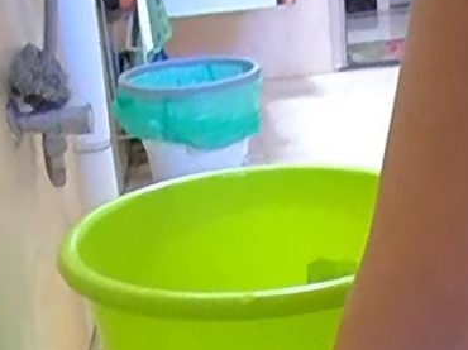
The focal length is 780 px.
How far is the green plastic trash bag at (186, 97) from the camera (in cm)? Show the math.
Edge pixels: (112, 103), (261, 102)
Physical size ≈ 28.0 cm
Apparent size = √((261 − 112)² + (103 − 102)²) = 149 px
Distance from the camera = focal length × physical size / apparent size = 780 × 28.0 / 149 = 146.6 cm
